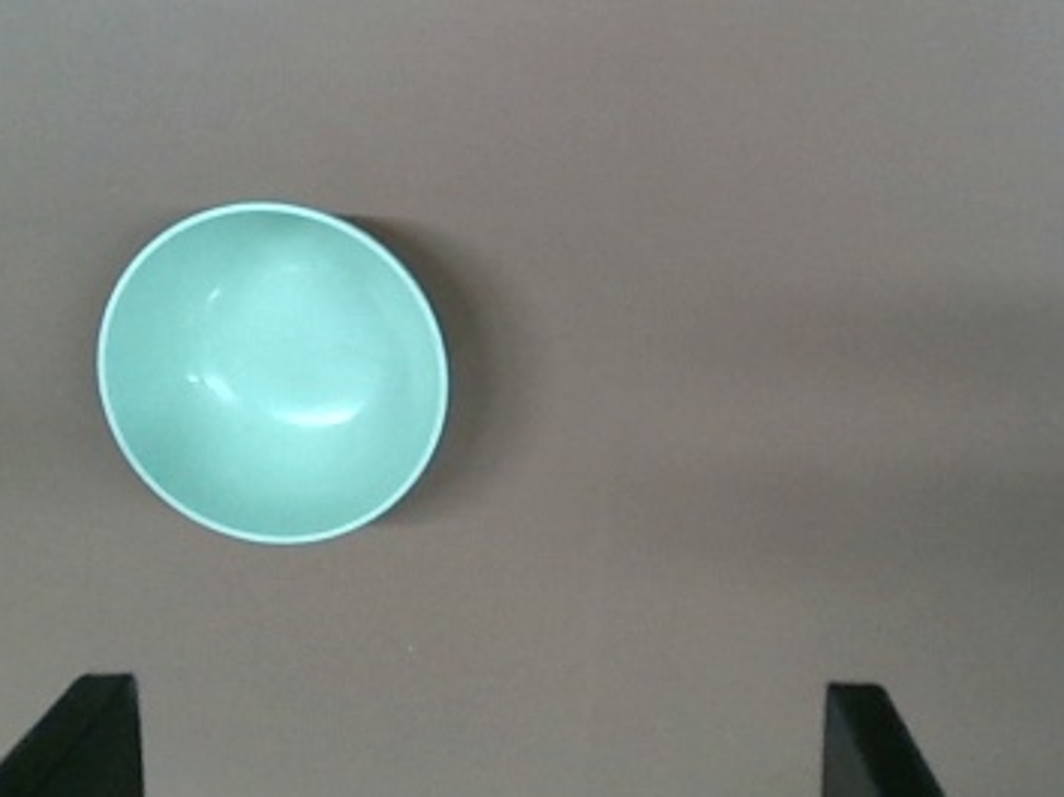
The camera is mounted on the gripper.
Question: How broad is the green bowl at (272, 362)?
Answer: 133 millimetres

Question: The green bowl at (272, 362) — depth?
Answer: 490 millimetres

